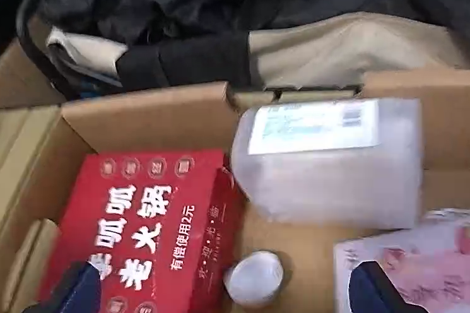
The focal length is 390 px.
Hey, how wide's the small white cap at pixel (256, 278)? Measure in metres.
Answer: 0.03
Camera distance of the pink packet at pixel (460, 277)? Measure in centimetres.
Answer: 14
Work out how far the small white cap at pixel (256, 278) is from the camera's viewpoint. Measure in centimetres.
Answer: 19
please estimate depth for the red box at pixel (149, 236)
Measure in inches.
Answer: 8
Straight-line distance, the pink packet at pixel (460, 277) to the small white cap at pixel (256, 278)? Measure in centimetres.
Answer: 10
